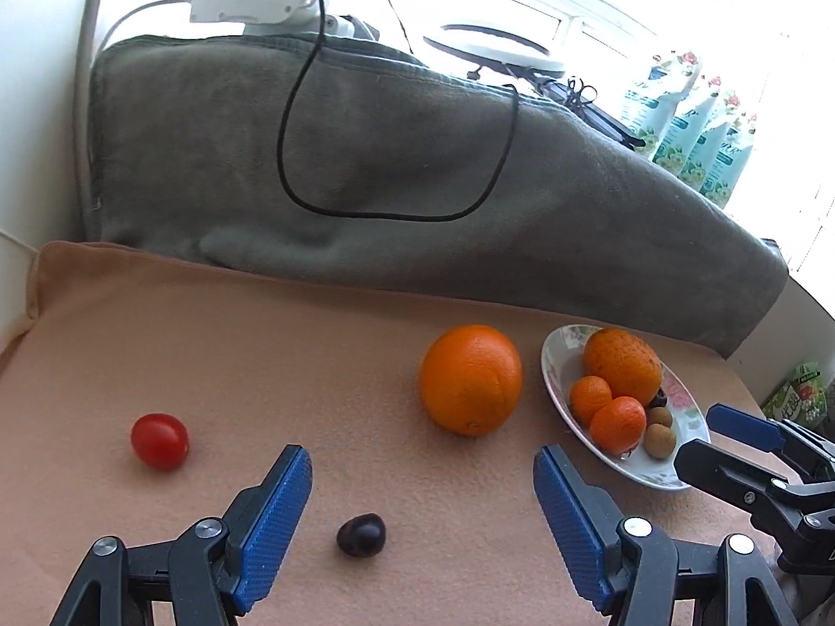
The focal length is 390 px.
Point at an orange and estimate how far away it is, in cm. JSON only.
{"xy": [470, 372], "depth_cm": 21.7}
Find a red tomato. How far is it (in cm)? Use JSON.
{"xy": [160, 440], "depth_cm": 15.8}
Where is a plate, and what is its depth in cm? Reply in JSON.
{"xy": [564, 347], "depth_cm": 31.8}
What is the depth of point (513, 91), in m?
0.25
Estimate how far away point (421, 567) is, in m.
0.17
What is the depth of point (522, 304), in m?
0.35
